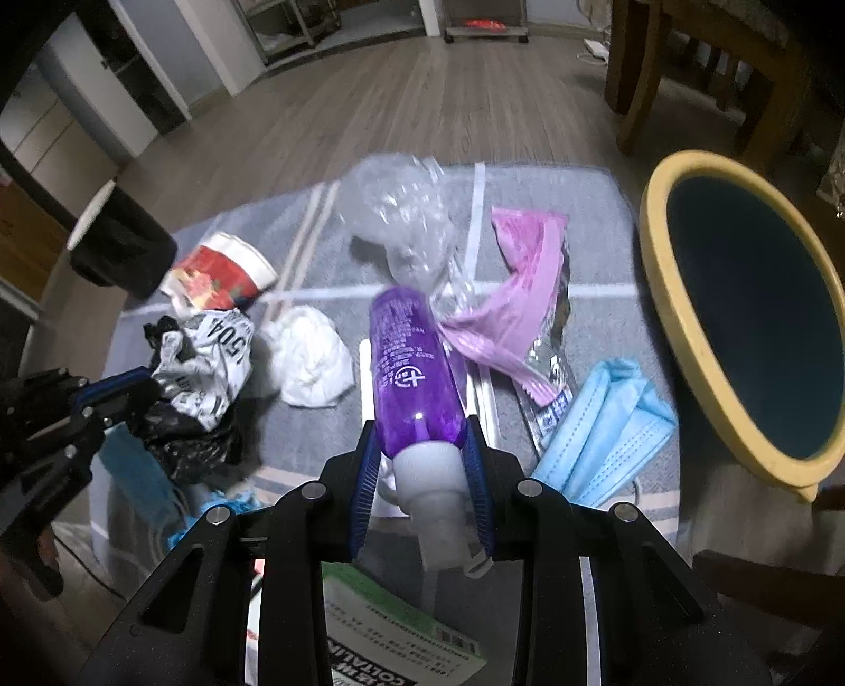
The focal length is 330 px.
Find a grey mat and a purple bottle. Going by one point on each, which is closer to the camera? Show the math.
Grey mat: at (528, 201), depth ≈ 19.8 cm
Purple bottle: at (409, 364), depth ≈ 11.8 cm
Comparison: 11.8 < 19.8
Closer to the camera: purple bottle
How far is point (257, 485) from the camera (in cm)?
16.7
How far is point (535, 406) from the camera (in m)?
0.149
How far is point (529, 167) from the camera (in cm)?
21.0
